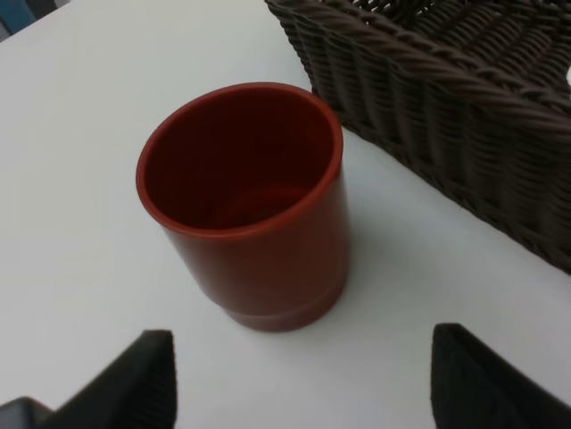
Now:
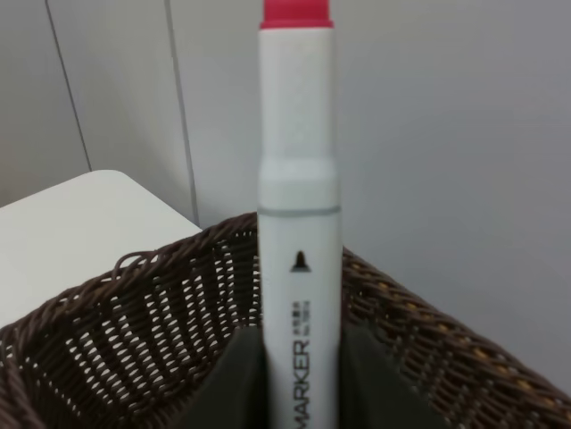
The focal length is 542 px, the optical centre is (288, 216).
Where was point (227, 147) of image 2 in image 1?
out of view
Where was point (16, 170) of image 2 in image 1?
out of view
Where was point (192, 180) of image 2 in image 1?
out of view
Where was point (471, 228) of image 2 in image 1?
out of view
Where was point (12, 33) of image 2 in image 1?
out of view
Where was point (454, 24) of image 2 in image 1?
out of view
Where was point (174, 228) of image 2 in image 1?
out of view
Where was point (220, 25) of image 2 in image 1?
out of view
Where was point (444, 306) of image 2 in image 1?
out of view
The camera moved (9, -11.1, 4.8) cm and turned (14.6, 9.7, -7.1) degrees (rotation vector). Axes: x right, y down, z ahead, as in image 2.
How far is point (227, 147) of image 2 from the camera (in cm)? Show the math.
Same point in image 1: out of view, so can't triangulate
Estimated depth ≈ 54.7 cm
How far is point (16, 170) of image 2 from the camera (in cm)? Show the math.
Same point in image 1: out of view, so can't triangulate
Estimated depth ≈ 98.1 cm
